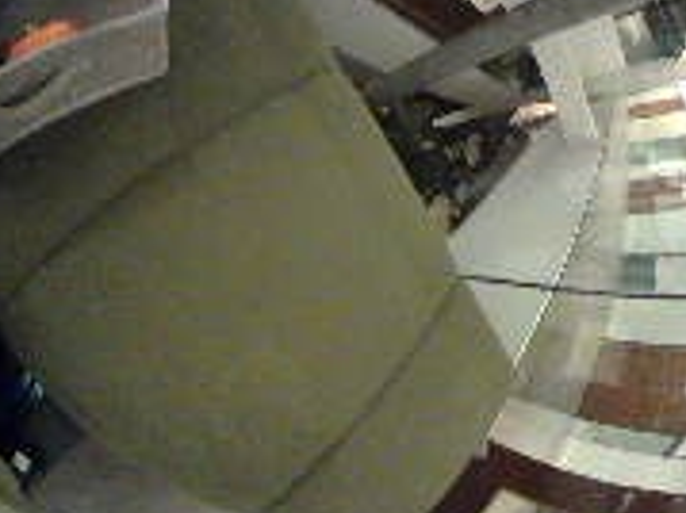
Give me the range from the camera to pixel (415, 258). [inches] 23.9 inches
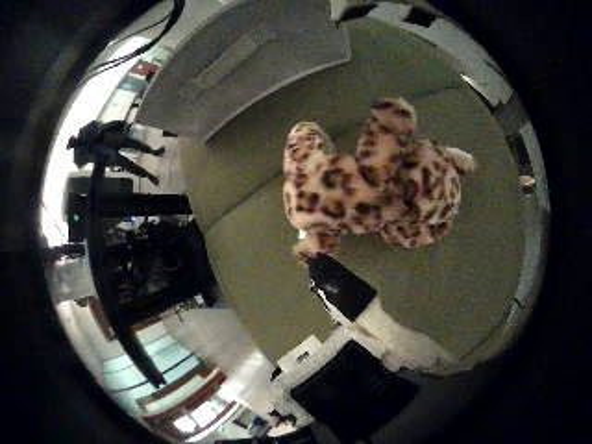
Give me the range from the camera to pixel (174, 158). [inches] 41.2 inches
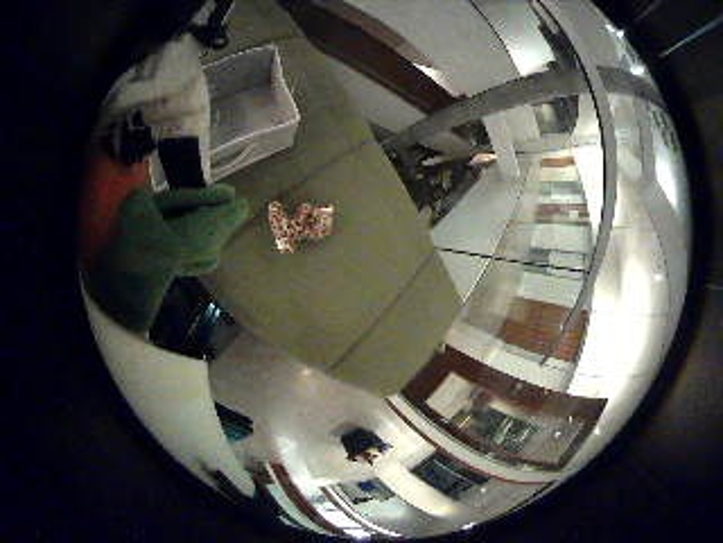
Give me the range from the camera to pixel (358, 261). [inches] 22.8 inches
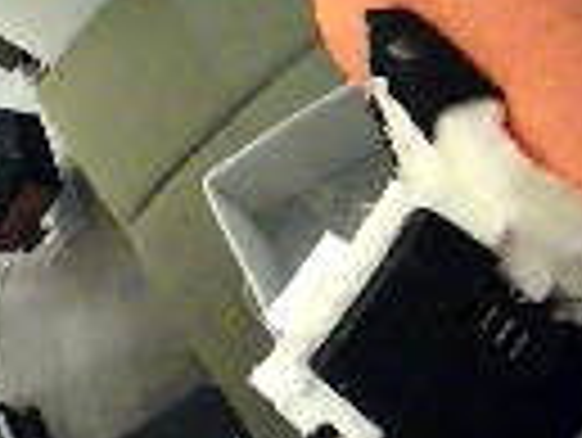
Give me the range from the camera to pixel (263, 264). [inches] 14.5 inches
